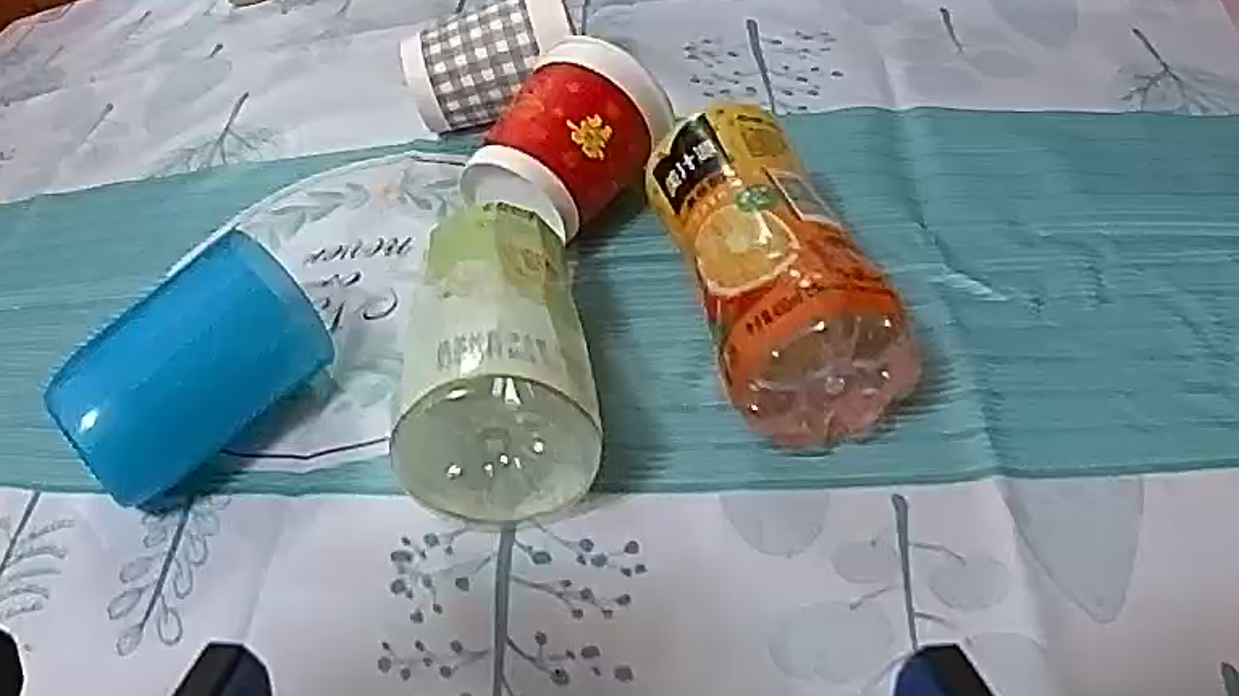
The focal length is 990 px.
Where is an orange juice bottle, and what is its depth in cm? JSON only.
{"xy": [782, 291], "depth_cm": 29.5}
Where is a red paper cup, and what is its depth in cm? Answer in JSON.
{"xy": [572, 138], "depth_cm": 38.8}
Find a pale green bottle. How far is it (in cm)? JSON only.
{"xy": [499, 380], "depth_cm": 28.4}
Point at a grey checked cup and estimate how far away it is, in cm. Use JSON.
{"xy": [483, 54], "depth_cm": 45.9}
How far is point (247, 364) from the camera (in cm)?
34.6
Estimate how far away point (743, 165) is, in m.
0.343
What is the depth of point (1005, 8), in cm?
52.4
